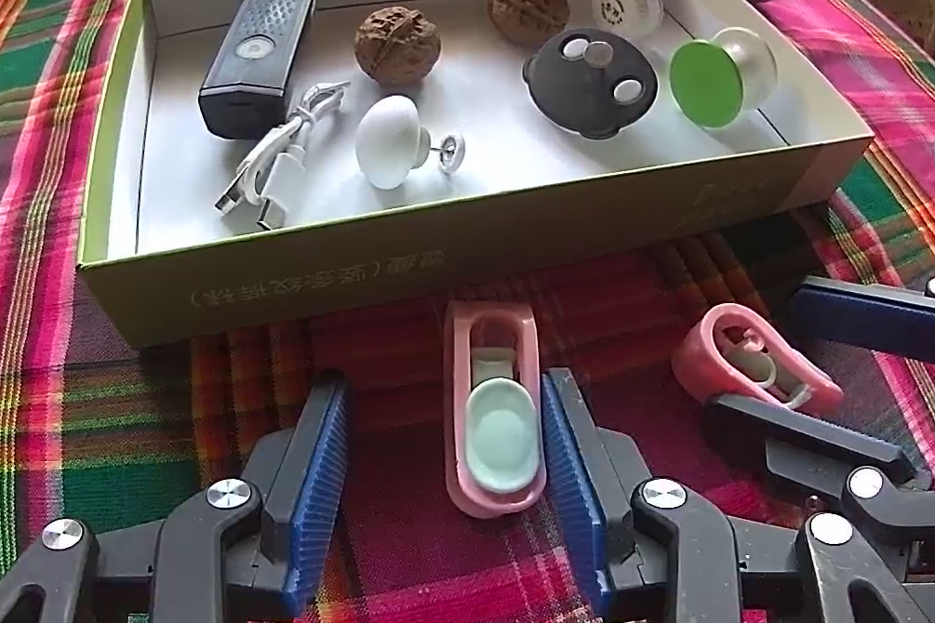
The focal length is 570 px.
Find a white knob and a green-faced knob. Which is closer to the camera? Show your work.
White knob: pixel (391, 139), depth ≈ 15.0 cm
Green-faced knob: pixel (719, 77), depth ≈ 18.2 cm
Depths: 15.0 < 18.2
Closer: white knob
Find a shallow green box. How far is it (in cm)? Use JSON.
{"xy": [445, 258], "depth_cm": 13.4}
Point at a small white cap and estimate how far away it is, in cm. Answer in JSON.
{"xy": [626, 5], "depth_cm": 21.3}
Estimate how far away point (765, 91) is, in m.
0.190
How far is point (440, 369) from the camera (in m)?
0.135
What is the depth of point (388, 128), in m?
0.150
